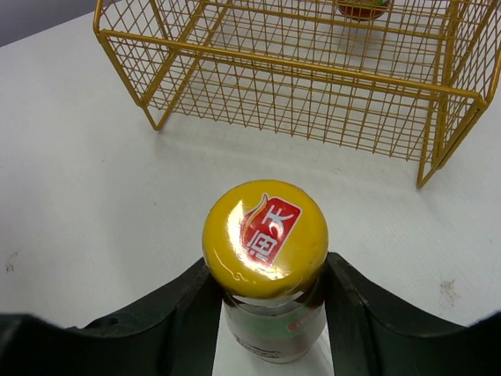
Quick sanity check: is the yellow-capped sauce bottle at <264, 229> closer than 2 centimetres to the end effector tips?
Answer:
no
